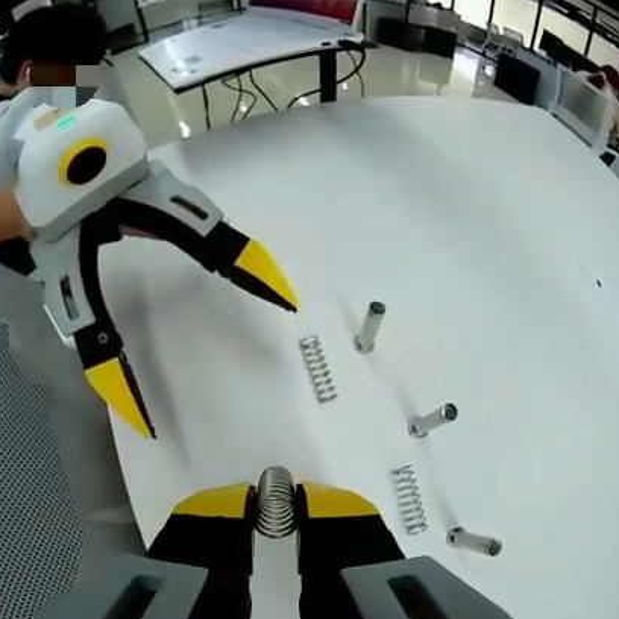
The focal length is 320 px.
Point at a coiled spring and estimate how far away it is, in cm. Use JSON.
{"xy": [317, 366], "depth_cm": 24.3}
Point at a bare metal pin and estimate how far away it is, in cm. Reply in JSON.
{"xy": [458, 539], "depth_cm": 16.7}
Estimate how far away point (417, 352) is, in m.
0.242
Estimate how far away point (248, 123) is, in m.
0.424
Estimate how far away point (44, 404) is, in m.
0.234
